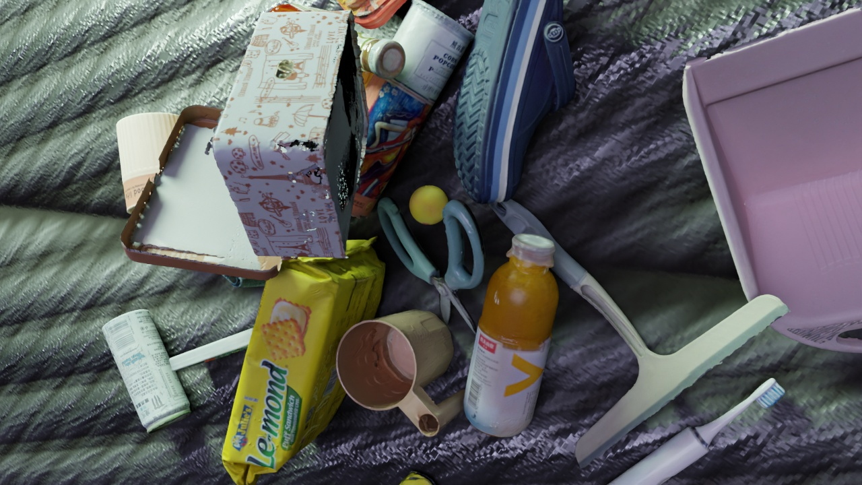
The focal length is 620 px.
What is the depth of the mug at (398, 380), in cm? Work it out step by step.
Edges: (344, 390), (464, 391)
True size ≈ 11.7 cm
Apparent size = √((464 − 344)² + (391 − 390)²) = 120 px
Depth = focal length × true size / apparent size = 620 × 11.7 / 120 = 60.5 cm
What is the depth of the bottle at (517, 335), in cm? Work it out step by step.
Edges: (535, 235), (492, 435)
True size ≈ 18.8 cm
Apparent size = √((535 − 492)² + (435 − 235)²) = 205 px
Depth = focal length × true size / apparent size = 620 × 18.8 / 205 = 56.9 cm
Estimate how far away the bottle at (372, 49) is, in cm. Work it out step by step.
Edges: (270, 9), (404, 66)
True size ≈ 14.5 cm
Apparent size = √((404 − 270)² + (66 − 9)²) = 146 px
Depth = focal length × true size / apparent size = 620 × 14.5 / 146 = 61.6 cm
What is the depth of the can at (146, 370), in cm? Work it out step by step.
Edges: (122, 314), (169, 422)
True size ≈ 14.8 cm
Apparent size = √((169 − 122)² + (422 − 314)²) = 118 px
Depth = focal length × true size / apparent size = 620 × 14.8 / 118 = 77.8 cm
